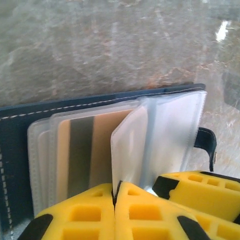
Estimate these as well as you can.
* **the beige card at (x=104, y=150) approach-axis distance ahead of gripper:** 0.6 inches.
